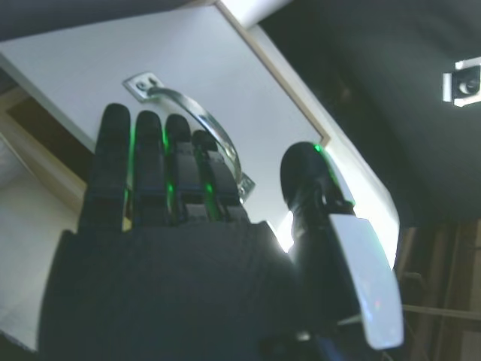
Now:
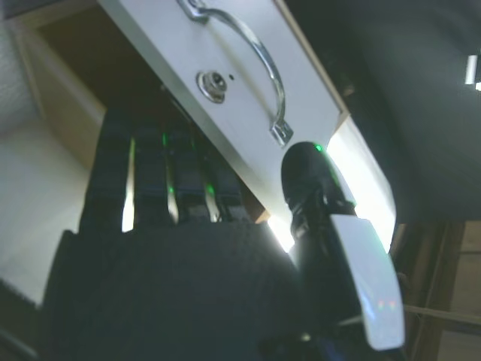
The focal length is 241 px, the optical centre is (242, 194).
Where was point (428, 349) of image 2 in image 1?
[450, 351]
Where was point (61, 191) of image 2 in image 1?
[54, 240]
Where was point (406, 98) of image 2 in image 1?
[396, 105]
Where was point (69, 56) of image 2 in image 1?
[40, 131]
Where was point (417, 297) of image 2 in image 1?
[435, 297]
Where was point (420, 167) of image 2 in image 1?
[419, 171]
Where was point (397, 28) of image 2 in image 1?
[380, 37]
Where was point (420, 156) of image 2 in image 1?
[418, 160]
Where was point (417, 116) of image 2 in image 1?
[410, 121]
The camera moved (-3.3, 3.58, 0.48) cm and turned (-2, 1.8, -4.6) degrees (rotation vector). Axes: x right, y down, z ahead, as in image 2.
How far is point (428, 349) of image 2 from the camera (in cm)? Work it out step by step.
In image 1: (450, 351)
Lens distortion: too large to triangulate
Depth by eye ≈ 178.0 cm
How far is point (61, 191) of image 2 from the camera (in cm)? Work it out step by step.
In image 1: (54, 240)
Lens distortion: too large to triangulate
Depth by eye ≈ 31.1 cm
